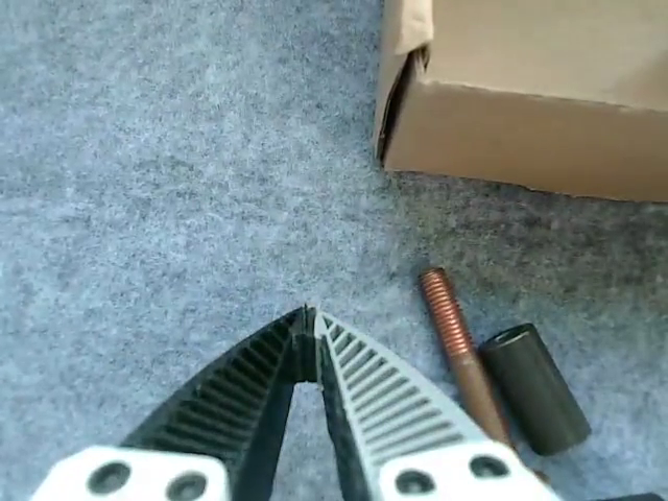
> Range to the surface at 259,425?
Around 3.5 inches.
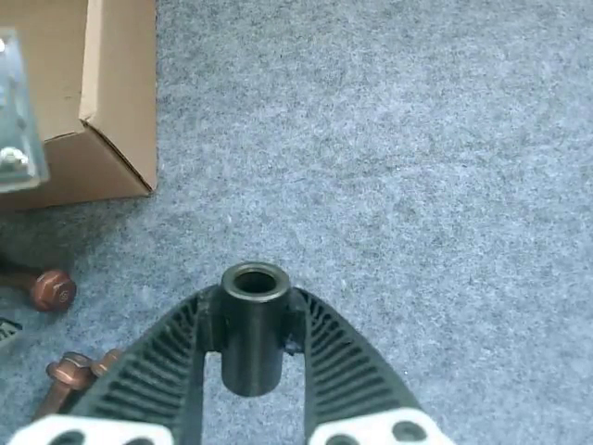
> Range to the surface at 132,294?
Around 7.7 inches.
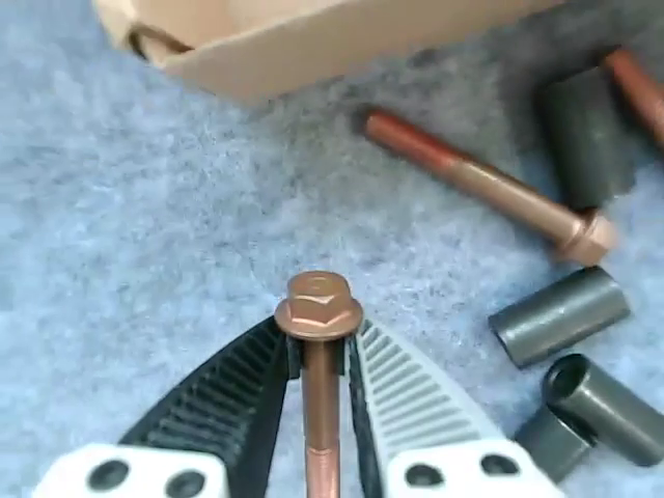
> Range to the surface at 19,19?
Around 5.1 inches.
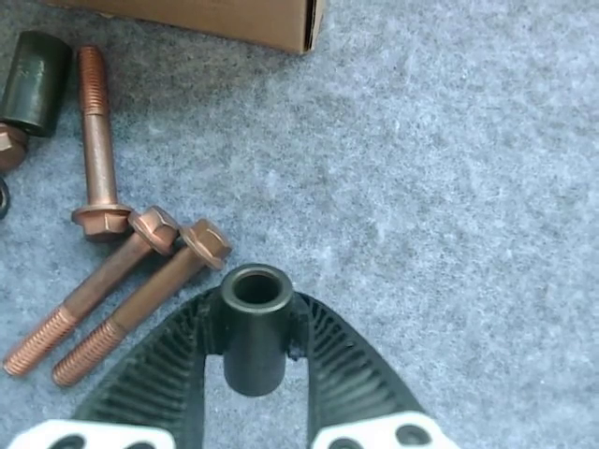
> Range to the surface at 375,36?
Around 6.6 inches.
